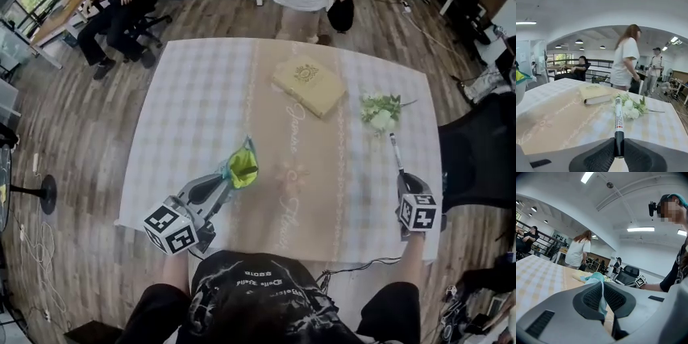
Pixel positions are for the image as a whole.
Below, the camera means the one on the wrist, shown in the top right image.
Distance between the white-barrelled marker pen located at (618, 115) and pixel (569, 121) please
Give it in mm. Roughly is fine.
228 mm
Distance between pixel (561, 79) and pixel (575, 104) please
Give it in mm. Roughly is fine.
635 mm
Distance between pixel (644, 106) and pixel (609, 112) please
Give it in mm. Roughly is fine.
167 mm
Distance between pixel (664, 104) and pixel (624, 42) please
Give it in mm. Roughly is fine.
765 mm
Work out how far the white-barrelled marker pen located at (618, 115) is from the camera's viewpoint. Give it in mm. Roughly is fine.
123 mm
